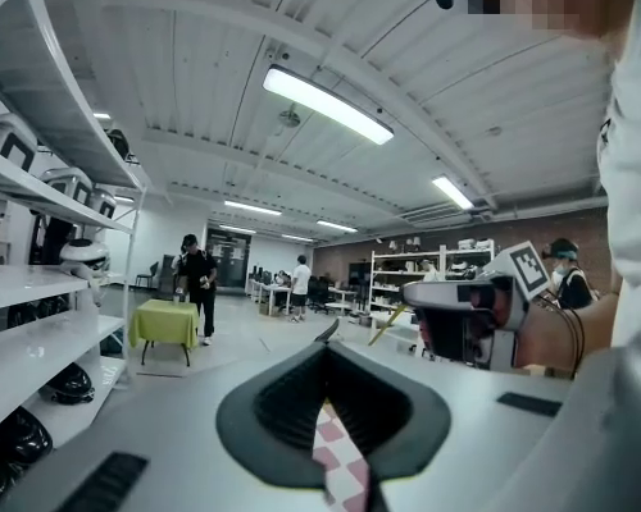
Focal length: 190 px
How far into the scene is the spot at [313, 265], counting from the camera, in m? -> 5.895
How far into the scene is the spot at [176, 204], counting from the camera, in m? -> 4.248
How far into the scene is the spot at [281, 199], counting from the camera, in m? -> 4.269
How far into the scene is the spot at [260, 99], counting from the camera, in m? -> 1.576
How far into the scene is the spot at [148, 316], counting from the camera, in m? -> 1.618
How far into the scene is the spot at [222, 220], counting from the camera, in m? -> 4.792
